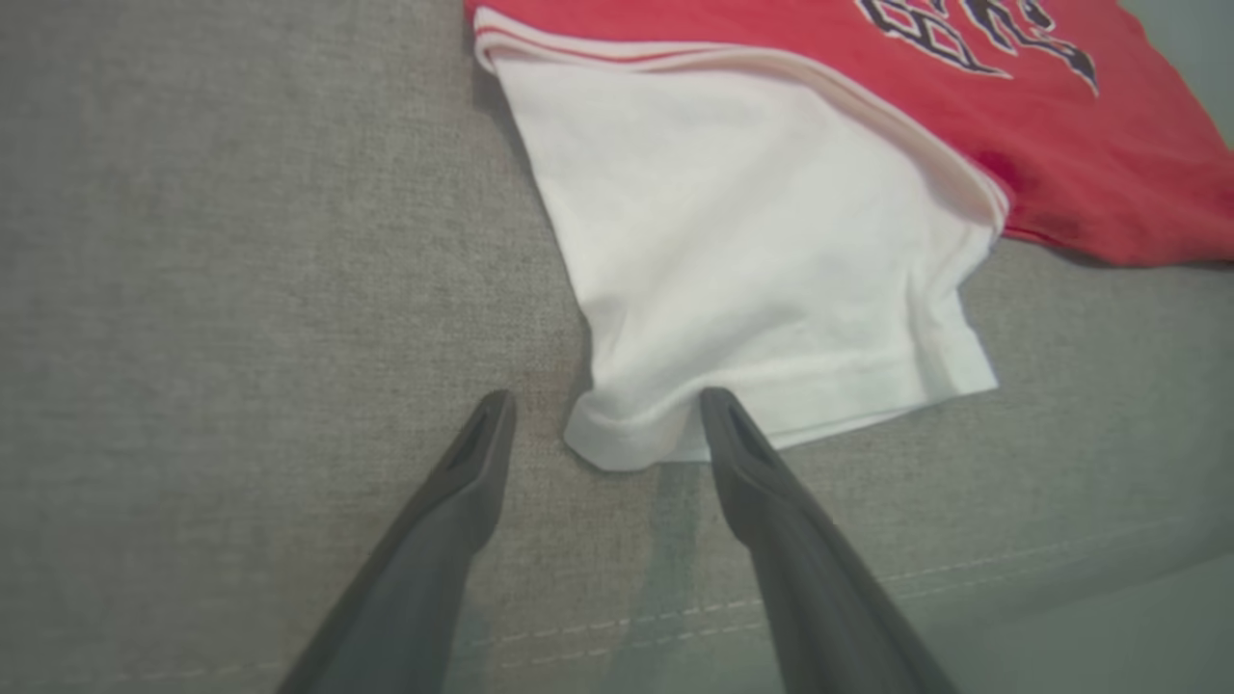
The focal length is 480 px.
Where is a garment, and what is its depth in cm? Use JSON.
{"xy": [777, 225], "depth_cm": 11.1}
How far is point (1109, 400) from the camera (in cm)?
16.9
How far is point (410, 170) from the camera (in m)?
0.107
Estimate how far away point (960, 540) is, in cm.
13.7
